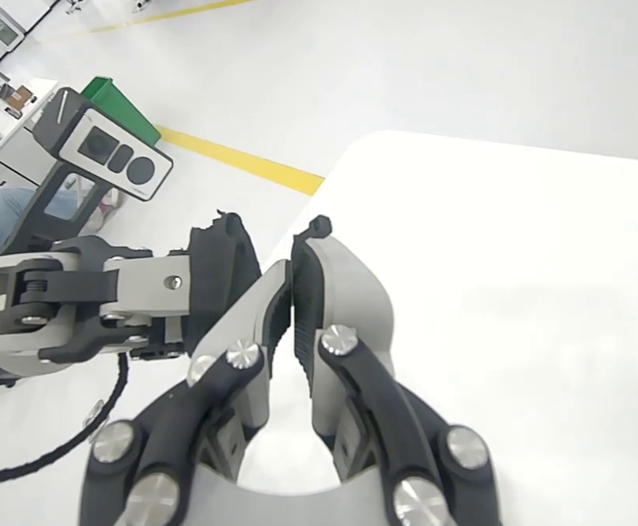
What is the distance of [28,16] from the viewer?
5.301 meters

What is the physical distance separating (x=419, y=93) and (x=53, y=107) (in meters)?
1.587

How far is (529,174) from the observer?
381mm

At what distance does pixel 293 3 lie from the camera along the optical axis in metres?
2.481

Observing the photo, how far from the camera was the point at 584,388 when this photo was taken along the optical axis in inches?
10.74

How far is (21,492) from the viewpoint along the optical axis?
1.384 m

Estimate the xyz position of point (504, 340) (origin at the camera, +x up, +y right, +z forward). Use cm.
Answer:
(-6.4, 15.3, 30.8)

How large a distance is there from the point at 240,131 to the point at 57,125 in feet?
6.455

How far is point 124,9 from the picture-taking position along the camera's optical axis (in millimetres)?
4508

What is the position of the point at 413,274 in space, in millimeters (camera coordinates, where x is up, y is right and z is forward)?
(-11, 95, 372)

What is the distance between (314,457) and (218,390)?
28.2 centimetres

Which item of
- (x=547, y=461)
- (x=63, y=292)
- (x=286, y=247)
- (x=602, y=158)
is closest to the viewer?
(x=63, y=292)

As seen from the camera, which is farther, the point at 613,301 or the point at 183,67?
the point at 183,67

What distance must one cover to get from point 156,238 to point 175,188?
0.345 m

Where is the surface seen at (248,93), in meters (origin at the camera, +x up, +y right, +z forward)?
(1.074, -0.450, 2.145)

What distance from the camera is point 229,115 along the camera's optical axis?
211.4cm

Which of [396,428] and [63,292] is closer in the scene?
[396,428]

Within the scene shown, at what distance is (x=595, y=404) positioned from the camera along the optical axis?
0.267 meters

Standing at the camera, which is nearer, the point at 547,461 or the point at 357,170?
the point at 547,461

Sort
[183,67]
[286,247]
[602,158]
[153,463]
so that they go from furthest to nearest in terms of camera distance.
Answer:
[183,67]
[286,247]
[602,158]
[153,463]

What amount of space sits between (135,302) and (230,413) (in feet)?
0.233

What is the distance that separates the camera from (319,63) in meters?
1.955

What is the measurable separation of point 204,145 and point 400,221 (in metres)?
1.962
